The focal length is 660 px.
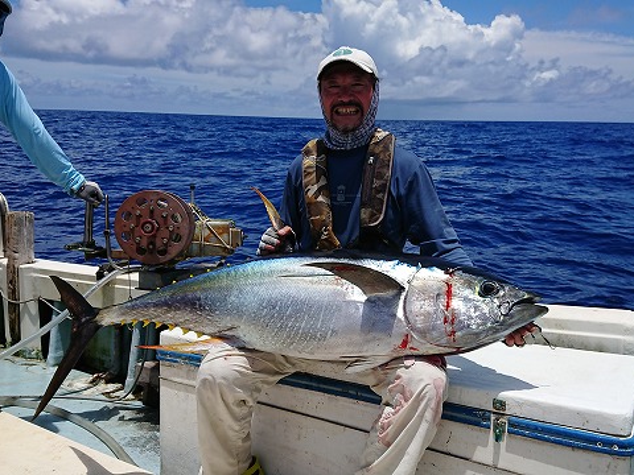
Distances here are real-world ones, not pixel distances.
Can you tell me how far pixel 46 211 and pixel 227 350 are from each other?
485 inches

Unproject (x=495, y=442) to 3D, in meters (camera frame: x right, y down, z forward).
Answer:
(0.64, 0.73, 2.32)

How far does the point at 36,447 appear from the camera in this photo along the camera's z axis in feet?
10.5

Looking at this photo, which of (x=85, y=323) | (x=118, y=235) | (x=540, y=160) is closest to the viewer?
(x=85, y=323)

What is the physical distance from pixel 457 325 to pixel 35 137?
2.62 meters

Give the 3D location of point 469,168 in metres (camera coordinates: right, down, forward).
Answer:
(4.87, -2.21, 20.92)

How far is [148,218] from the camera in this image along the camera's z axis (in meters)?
3.73

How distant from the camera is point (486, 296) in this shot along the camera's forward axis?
230 cm

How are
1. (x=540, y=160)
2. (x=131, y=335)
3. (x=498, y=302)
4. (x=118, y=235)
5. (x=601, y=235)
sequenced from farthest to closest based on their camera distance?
(x=540, y=160) > (x=601, y=235) > (x=131, y=335) > (x=118, y=235) > (x=498, y=302)

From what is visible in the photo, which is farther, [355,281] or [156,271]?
[156,271]

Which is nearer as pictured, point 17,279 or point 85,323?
point 85,323

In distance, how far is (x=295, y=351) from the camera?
98.9 inches

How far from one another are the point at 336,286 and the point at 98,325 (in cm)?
106

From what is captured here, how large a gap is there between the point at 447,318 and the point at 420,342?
0.43 ft

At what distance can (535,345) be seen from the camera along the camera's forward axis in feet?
10.0

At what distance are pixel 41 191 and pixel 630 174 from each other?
54.0 feet

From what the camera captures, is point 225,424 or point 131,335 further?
point 131,335

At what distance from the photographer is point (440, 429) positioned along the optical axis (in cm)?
245

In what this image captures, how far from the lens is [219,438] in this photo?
2655mm

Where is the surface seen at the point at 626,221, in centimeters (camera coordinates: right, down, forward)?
(581, -31, 1219)

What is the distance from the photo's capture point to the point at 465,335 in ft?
7.53

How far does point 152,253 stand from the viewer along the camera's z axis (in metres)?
3.78

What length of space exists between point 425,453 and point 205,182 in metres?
15.1
